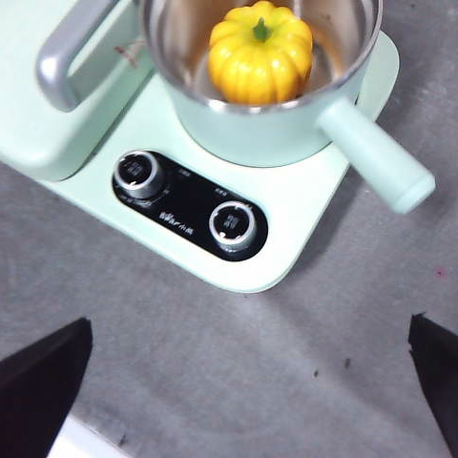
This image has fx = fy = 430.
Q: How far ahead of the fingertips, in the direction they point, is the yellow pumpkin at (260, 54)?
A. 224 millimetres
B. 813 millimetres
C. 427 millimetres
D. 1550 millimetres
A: A. 224 millimetres
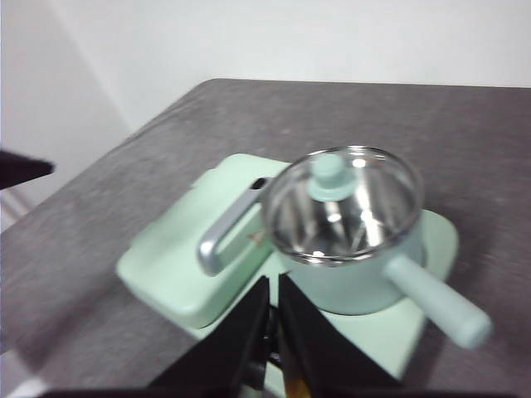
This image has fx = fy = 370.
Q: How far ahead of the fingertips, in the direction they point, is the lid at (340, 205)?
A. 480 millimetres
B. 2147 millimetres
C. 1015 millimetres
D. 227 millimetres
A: D. 227 millimetres
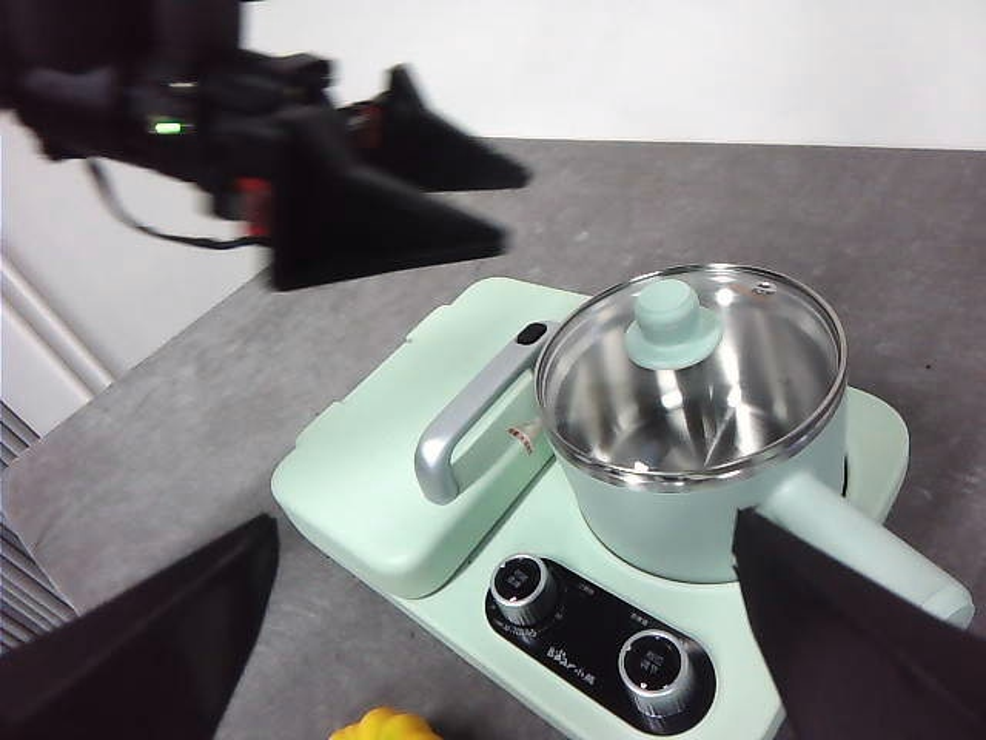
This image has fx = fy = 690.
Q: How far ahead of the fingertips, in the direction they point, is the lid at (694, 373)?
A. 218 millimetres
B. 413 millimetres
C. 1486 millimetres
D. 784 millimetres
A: A. 218 millimetres
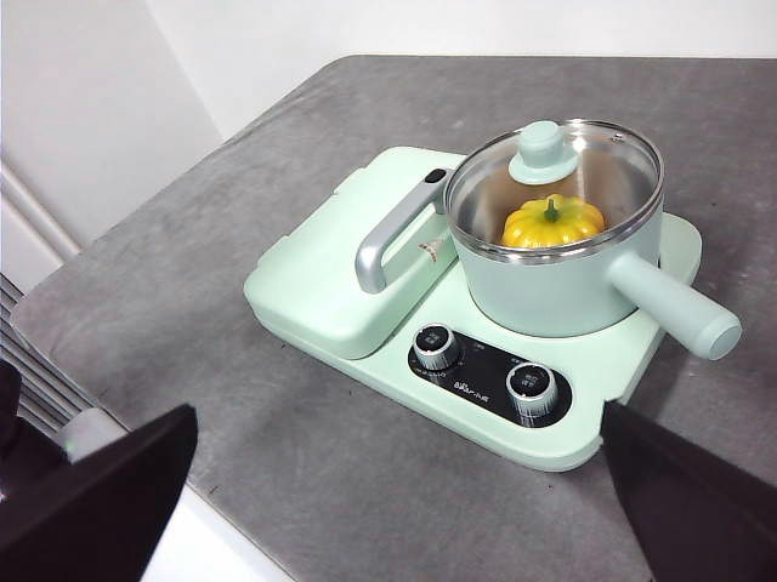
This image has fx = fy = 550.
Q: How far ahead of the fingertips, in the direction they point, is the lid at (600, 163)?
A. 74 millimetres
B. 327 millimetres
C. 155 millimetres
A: B. 327 millimetres
